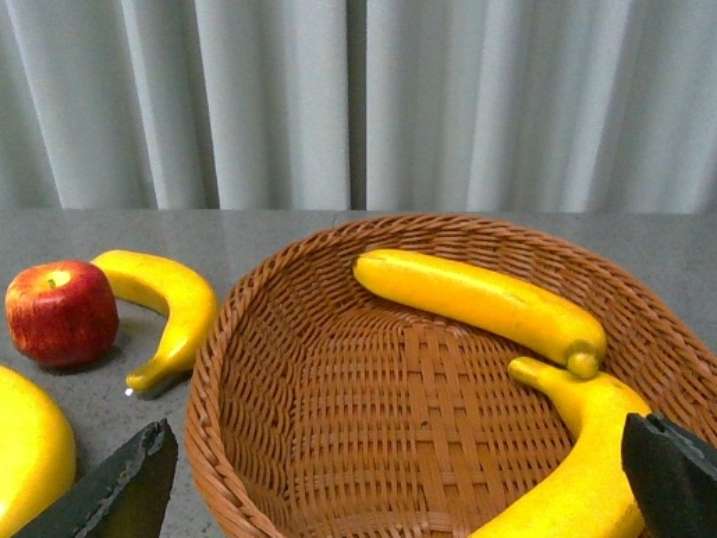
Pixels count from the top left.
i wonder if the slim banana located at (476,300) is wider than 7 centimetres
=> no
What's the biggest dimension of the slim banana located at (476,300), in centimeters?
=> 17.4
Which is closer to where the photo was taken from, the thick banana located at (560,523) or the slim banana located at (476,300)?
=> thick banana
